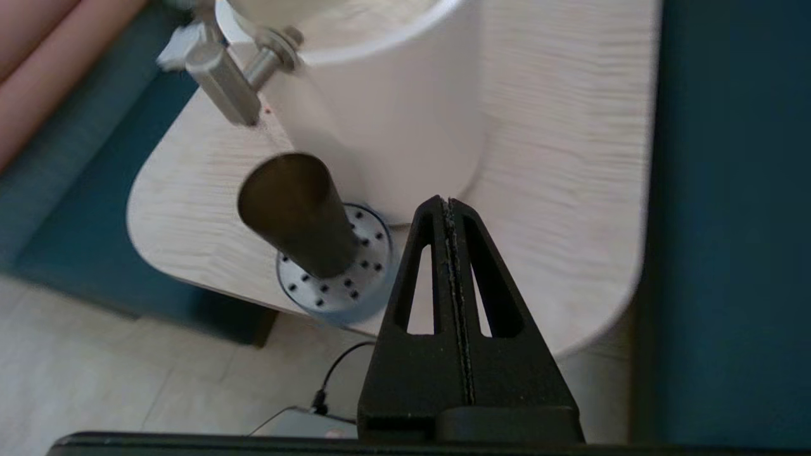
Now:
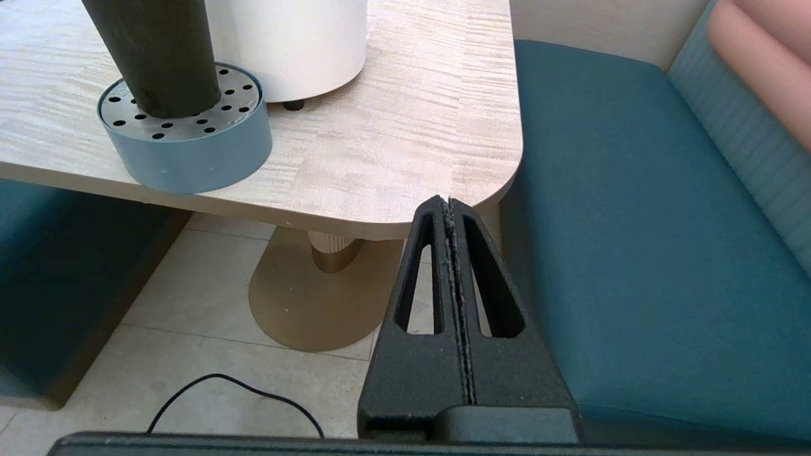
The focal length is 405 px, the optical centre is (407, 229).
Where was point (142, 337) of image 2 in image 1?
hidden
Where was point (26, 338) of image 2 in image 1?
[234, 313]
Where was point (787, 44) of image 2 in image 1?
out of view
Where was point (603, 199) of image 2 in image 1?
[762, 208]
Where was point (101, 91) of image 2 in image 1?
hidden
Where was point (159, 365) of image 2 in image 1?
[320, 323]
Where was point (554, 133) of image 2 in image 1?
[710, 111]
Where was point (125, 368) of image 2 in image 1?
[297, 324]
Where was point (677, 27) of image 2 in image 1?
out of view
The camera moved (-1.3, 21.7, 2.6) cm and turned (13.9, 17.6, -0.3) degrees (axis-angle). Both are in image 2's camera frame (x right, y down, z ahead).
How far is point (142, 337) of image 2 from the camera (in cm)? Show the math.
Match in image 1: hidden, so can't triangulate
Depth ≈ 94.8 cm
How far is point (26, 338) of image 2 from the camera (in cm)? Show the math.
Match in image 1: (234, 313)
Lens distortion: small
Without the rotation = (234, 313) rotated by (-13.9, -17.6, 0.3) degrees = (27, 456)
Disparity in y = 456 - 338 = 118 px
Pixels from centre = 456 - 229 = 227 px
Depth = (focal length × move down - pixels from centre × move ahead) / disparity = (405 × 21.7 - 227 × 2.6) / 118 = (8788.5 - 590.2) / 118 = 8198.3 / 118 = 69.5 cm
